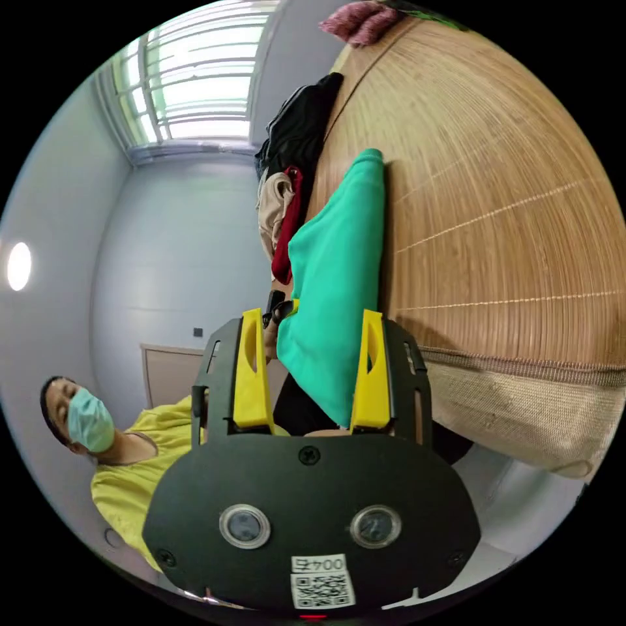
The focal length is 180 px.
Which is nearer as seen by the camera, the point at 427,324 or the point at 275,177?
the point at 427,324

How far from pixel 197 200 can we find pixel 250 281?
1.620 meters

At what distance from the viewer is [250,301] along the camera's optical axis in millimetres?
2384

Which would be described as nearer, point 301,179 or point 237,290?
point 301,179

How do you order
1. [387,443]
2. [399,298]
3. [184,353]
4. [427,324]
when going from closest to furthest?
[387,443], [427,324], [399,298], [184,353]

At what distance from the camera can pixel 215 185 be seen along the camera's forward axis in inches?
86.62

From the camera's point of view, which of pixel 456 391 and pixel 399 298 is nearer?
pixel 456 391

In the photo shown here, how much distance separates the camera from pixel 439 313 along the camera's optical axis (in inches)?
6.14

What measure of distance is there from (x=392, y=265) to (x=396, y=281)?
2.6 centimetres

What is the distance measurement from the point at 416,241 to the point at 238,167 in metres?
3.457

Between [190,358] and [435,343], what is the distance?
107.77 inches

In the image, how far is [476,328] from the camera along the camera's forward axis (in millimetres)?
116

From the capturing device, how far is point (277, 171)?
76.7 cm

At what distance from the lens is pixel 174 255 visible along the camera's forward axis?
204.6 cm

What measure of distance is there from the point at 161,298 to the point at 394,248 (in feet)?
9.407

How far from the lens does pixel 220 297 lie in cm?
226.3

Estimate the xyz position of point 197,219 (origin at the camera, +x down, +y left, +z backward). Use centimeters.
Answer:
(-142.2, 173.1, -213.9)

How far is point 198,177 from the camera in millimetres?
2098

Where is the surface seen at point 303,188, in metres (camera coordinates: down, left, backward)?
(-0.599, 0.049, -0.736)

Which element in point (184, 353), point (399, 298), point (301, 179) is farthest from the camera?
point (184, 353)

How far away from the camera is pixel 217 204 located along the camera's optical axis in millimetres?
2228

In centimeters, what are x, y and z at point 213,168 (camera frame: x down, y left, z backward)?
(-246.1, 168.5, -216.0)

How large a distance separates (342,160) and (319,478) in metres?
0.646
